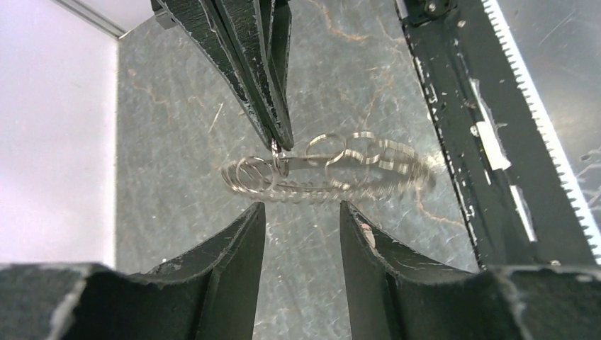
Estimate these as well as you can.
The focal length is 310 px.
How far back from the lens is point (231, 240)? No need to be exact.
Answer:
10cm.
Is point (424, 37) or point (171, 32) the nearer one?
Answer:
Point (424, 37).
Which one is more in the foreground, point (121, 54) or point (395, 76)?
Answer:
Point (395, 76).
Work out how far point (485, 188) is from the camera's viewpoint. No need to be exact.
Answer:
40cm.
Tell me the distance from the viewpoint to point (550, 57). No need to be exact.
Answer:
40cm.
